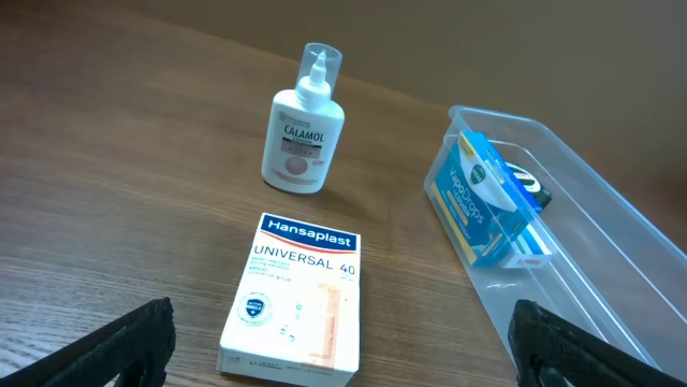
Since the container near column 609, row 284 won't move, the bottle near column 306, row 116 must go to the right in the image to meet it.
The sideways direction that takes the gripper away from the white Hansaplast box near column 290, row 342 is right.
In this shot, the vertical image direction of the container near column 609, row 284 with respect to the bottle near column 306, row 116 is down.
